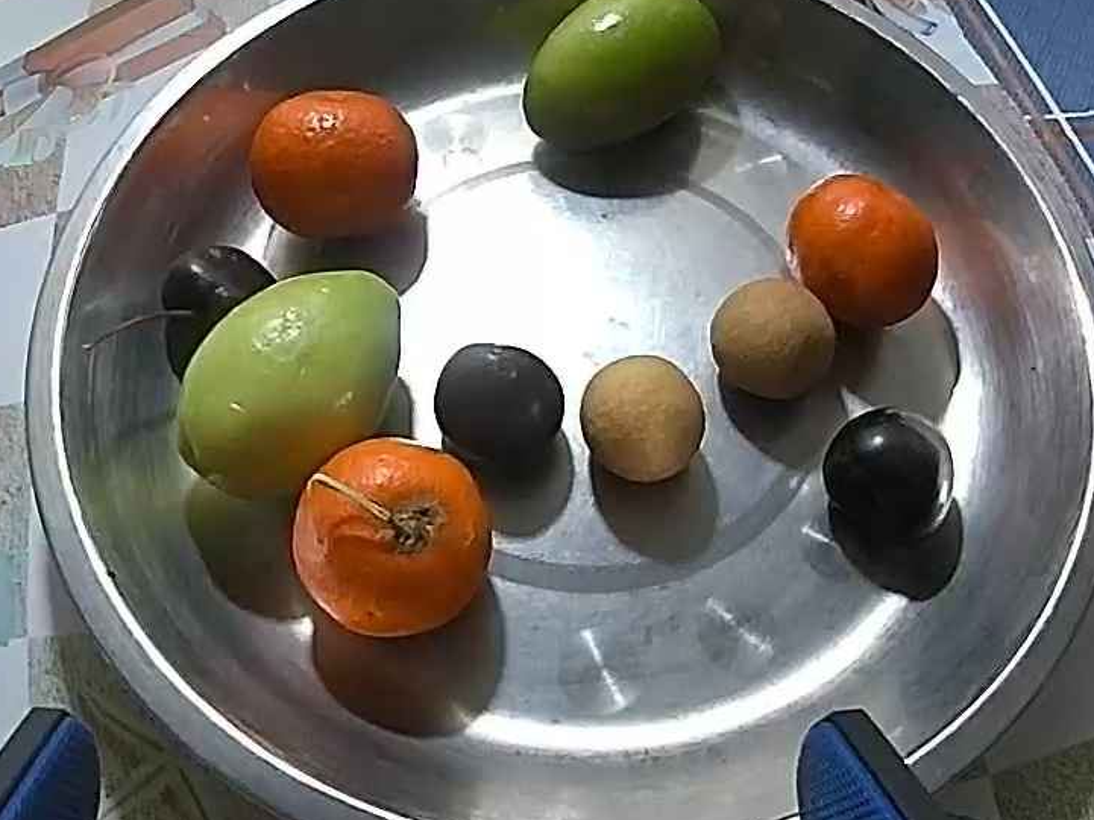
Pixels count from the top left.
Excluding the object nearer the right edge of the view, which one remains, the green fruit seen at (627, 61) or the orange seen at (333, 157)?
The orange
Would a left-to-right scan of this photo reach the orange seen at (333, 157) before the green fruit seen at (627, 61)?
Yes
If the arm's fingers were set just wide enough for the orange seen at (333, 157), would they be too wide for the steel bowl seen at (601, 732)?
No
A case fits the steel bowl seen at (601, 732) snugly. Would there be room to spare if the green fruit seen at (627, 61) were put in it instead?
Yes
